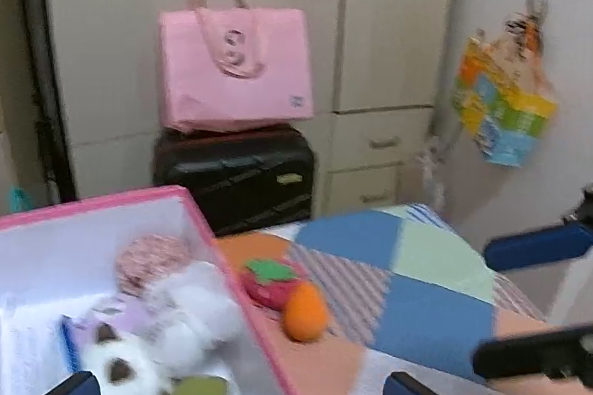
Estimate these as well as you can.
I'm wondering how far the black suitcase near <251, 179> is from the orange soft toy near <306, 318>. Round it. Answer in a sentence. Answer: The estimated distance from the black suitcase near <251, 179> to the orange soft toy near <306, 318> is 26 inches.
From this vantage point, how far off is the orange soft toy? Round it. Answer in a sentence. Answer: Along the camera's viewing axis, the orange soft toy is 17 inches out.
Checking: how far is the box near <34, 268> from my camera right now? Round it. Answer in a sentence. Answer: Along the camera's viewing axis, the box near <34, 268> is 18 inches out.
